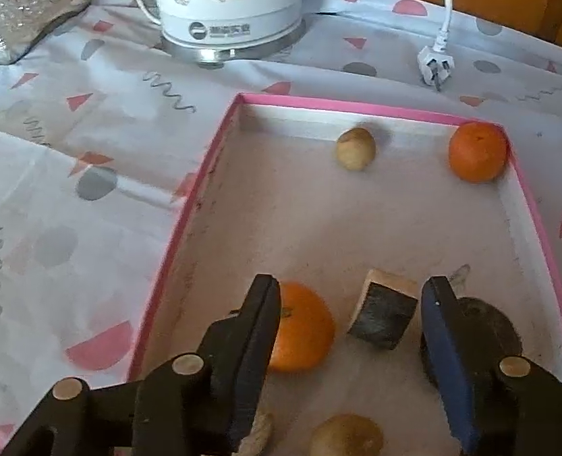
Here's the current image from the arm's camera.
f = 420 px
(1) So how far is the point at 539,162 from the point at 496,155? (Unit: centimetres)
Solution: Around 7.3cm
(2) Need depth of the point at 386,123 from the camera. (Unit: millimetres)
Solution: Around 263mm
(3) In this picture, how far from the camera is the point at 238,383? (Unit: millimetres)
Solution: Around 81mm
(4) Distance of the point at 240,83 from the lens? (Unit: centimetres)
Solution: Around 32.2cm
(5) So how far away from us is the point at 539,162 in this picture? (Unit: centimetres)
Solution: Around 26.9cm
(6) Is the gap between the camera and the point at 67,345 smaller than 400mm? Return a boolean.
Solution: True
